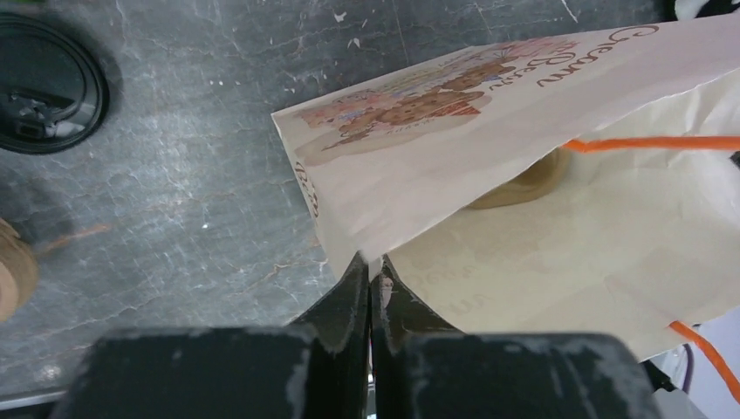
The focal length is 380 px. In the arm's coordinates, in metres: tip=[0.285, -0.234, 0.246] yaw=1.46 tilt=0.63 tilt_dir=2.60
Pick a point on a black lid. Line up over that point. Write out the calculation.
Black lid: pixel (52, 80)
Where the gripper would land: (302, 158)
Error right in the image ≈ -0.180 m
Error up in the image ≈ 0.072 m
Image right, in the arm's axes = (cos(yaw), sin(yaw)) = (cos(1.46), sin(1.46)) = (0.111, 0.994)
Image up, in the arm's axes = (-sin(yaw), cos(yaw)) = (-0.994, 0.111)
Move = error right × image right + error up × image up = -0.180 × (0.111, 0.994) + 0.072 × (-0.994, 0.111) = (-0.092, -0.171) m
New position = tip + move = (0.285, -0.234) + (-0.092, -0.171) = (0.193, -0.405) m
Length of the move = √((-0.092)² + (-0.171)²) = 0.194 m
Lined up already (within 0.02 m)? 0.194 ≥ 0.02, so no
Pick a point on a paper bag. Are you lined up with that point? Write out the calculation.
Paper bag: pixel (605, 257)
Where the gripper would land: (302, 158)
Error right in the image ≈ 0.169 m
Error up in the image ≈ -0.042 m
Image right, in the arm's axes = (cos(yaw), sin(yaw)) = (cos(1.46), sin(1.46)) = (0.111, 0.994)
Image up, in the arm's axes = (-sin(yaw), cos(yaw)) = (-0.994, 0.111)
Move = error right × image right + error up × image up = 0.169 × (0.111, 0.994) + (-0.042) × (-0.994, 0.111) = (0.061, 0.163) m
New position = tip + move = (0.285, -0.234) + (0.061, 0.163) = (0.346, -0.071) m
Length of the move = √(0.061² + 0.163²) = 0.174 m
Lined up (within 0.02 m)? 0.174 ≥ 0.02, so no
